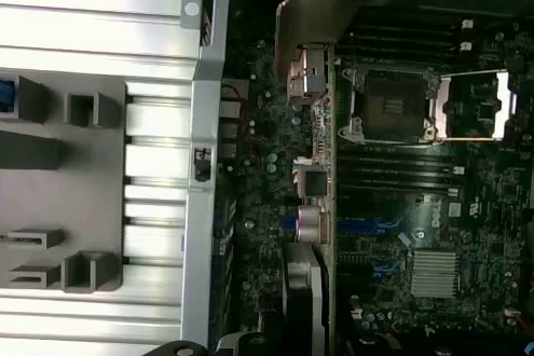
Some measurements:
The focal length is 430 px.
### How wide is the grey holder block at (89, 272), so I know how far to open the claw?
5.5 centimetres

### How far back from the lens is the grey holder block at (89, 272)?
39.4 centimetres

